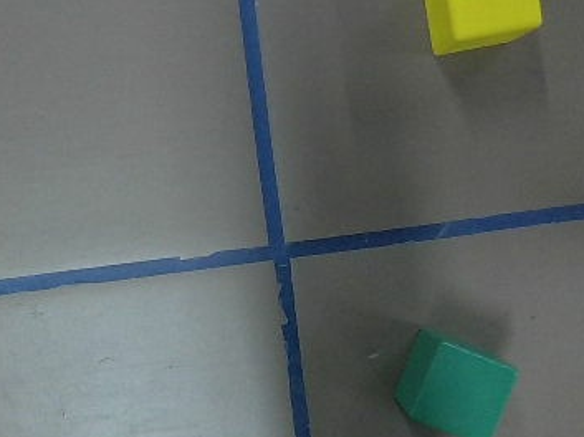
Let me know whether the green cube near (x=454, y=388) exceeds 0.04 m in width.

Yes.

How far back from the lens is the green cube near (x=454, y=388), in m? Just the number.

0.450

